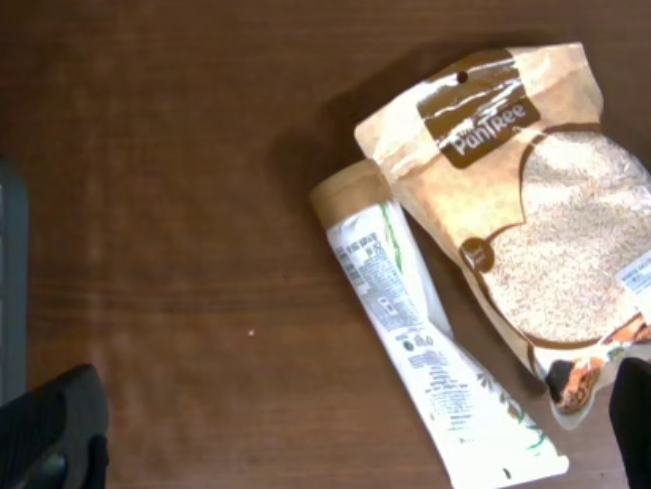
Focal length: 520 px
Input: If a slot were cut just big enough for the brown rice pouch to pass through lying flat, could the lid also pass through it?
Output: yes
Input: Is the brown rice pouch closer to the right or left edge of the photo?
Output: right
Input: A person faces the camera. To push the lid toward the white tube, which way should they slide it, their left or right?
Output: left
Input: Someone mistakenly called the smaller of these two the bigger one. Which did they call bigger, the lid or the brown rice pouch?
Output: the lid
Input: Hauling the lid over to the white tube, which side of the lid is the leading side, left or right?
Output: right
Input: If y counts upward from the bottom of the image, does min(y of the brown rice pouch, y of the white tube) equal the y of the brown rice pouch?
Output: no
